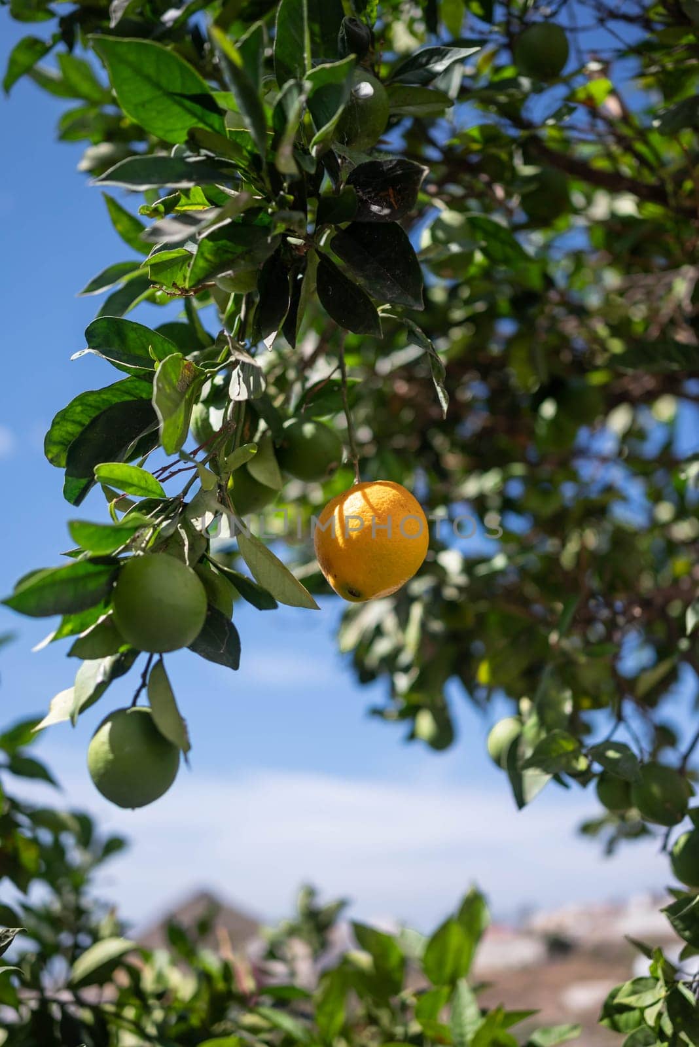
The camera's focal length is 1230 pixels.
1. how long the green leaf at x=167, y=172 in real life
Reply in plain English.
The object referred to as the green leaf at x=167, y=172 is roughly 8.6 centimeters long.
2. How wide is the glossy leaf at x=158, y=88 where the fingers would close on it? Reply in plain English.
The real-world width of the glossy leaf at x=158, y=88 is close to 4.7 centimeters.
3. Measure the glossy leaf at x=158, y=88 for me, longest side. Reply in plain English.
Measured along its longest side, the glossy leaf at x=158, y=88 is about 9.8 centimeters.
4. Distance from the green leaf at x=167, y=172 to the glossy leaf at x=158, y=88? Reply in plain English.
The Euclidean distance from the glossy leaf at x=158, y=88 to the green leaf at x=167, y=172 measures 5.1 centimeters.
